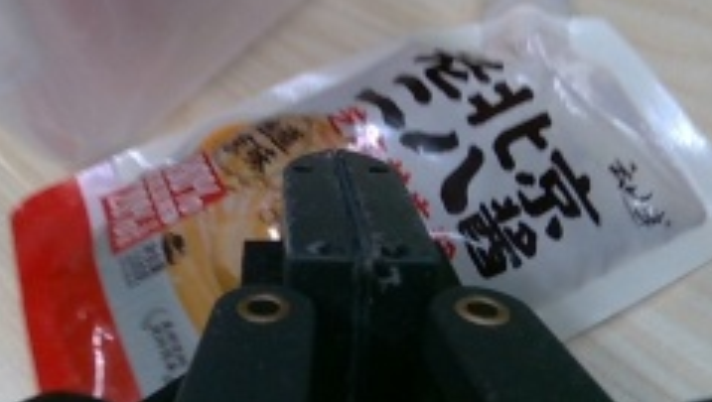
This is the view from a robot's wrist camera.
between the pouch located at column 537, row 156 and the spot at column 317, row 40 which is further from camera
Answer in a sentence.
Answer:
Of the two, the pouch located at column 537, row 156 and the spot at column 317, row 40, the farther is the spot at column 317, row 40.
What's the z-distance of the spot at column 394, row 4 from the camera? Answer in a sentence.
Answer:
Looking through the camera, the spot at column 394, row 4 is about 0.196 meters away.
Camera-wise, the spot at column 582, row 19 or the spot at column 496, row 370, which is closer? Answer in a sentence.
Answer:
Of the two, the spot at column 582, row 19 and the spot at column 496, row 370, the one nearest the camera is the spot at column 496, row 370.
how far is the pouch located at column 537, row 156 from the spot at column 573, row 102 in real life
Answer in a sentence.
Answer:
The distance from the spot at column 573, row 102 to the pouch located at column 537, row 156 is 0.020 meters.
